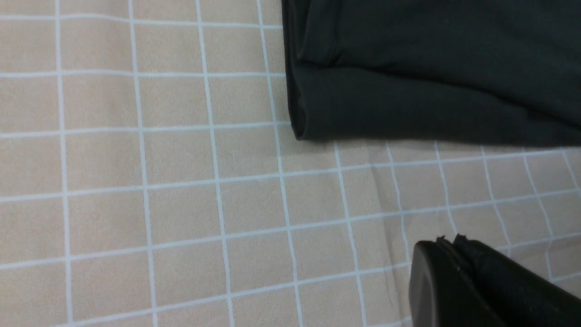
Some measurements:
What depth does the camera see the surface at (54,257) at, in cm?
It's 24.8 cm away.
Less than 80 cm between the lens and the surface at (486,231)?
yes
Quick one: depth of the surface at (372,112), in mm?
Looks like 302 mm.
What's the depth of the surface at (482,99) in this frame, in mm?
352 mm, roughly.
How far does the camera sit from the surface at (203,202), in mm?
Approximately 280 mm.
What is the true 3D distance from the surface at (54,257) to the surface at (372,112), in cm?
I'd say 23.0 cm.
